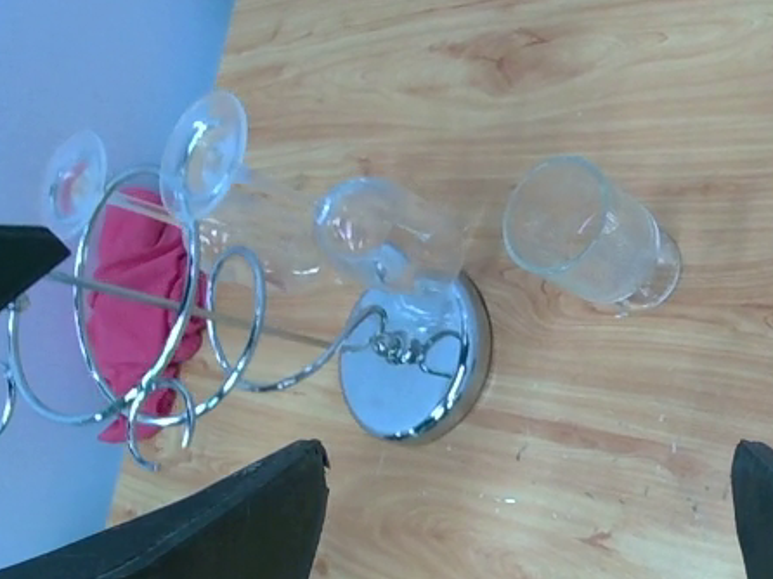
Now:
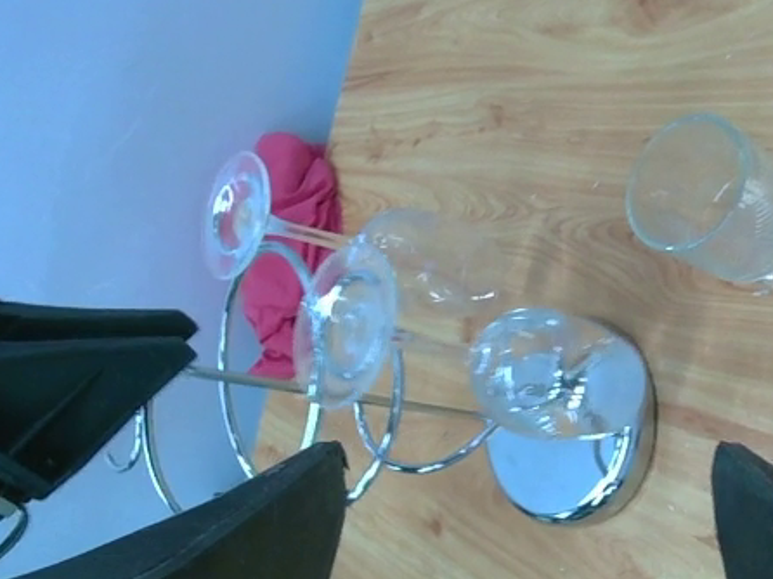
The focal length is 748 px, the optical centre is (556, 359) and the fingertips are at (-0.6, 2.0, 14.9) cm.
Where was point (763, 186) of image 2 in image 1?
[620, 218]
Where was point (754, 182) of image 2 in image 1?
[613, 214]
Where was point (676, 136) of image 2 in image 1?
[546, 174]
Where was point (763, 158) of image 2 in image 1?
[620, 194]
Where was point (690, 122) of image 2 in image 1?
[558, 162]
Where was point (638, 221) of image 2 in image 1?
[515, 248]
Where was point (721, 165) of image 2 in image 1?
[585, 200]
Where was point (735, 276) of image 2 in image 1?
[600, 297]
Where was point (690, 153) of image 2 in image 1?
[558, 189]
